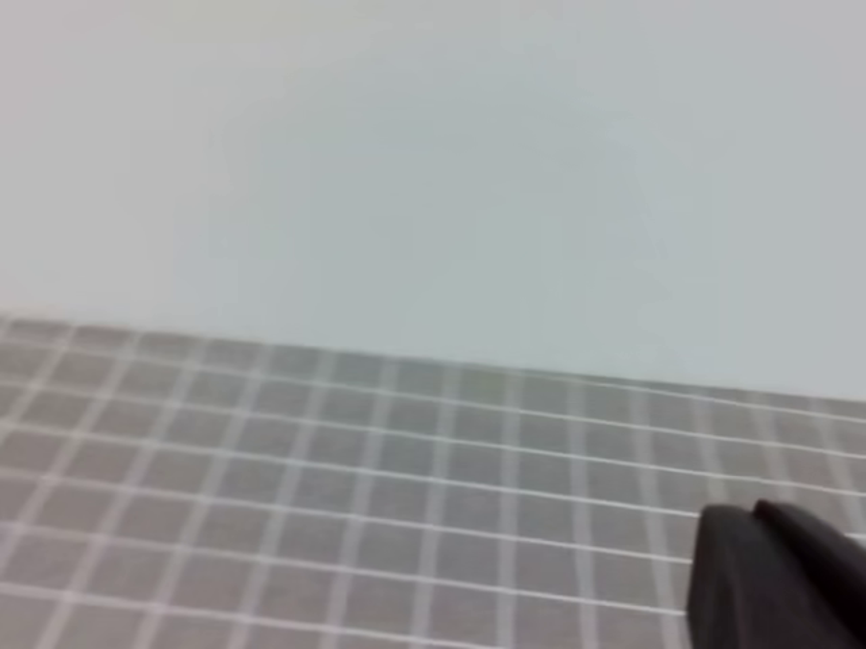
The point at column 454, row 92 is 19.9 centimeters above the tabletop.
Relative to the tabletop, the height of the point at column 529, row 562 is 0.0 centimeters.
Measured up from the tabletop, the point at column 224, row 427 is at 0.0 centimeters.
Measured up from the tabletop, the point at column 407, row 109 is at 18.3 centimeters.
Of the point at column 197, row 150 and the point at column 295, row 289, the point at column 295, row 289 is lower.
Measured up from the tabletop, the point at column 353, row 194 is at 11.8 centimeters.
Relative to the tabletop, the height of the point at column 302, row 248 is 6.8 centimeters.
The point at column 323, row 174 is 13.0 centimeters above the tabletop.
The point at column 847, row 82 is 24.1 centimeters above the tabletop.
